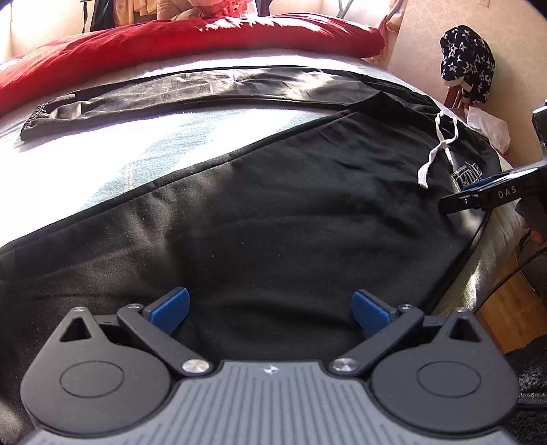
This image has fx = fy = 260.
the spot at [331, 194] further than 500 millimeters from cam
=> No
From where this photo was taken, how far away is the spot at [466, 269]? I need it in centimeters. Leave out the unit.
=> 18.6
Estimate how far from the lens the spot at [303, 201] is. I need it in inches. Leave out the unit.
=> 8.1
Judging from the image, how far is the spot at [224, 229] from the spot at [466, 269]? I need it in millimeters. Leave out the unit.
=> 218
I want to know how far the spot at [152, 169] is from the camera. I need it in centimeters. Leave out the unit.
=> 21.7
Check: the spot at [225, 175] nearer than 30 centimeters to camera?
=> Yes
